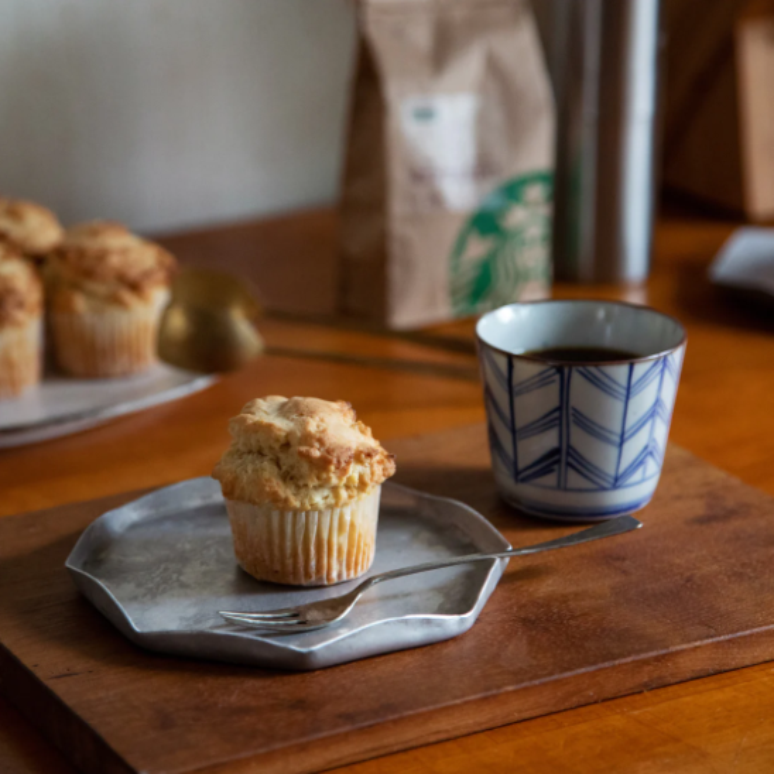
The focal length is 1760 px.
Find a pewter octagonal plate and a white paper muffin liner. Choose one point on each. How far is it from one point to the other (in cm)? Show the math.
Pewter octagonal plate: pixel (202, 579), depth ≈ 62.0 cm
White paper muffin liner: pixel (305, 541), depth ≈ 61.3 cm
Offset in the image plane ≈ 3.9 cm
Depth offset = 62.0 - 61.3 = 0.7 cm
Total distance = sqrt(offset in the image plane^2 + depth offset^2) = sqrt(3.9^2 + 0.7^2) = 4.0 cm
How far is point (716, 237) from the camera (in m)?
1.18
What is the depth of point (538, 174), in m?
0.98
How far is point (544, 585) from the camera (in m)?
0.62
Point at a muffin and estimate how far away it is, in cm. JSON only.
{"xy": [302, 490], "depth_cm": 61.5}
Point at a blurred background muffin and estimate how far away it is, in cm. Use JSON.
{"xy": [106, 300], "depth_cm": 89.5}
